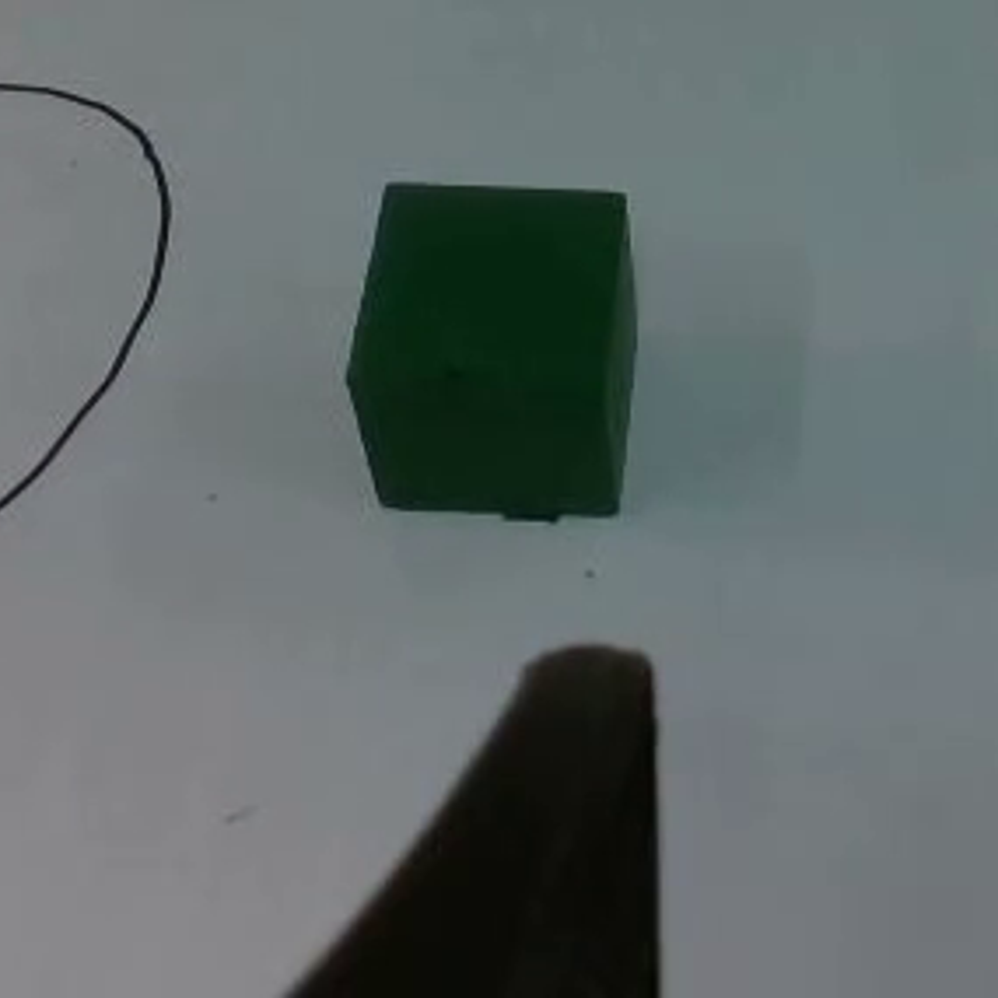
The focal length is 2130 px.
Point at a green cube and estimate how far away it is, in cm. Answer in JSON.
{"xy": [499, 355], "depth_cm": 40.4}
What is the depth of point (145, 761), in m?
0.406
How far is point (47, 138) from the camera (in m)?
0.513
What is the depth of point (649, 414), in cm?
45.5
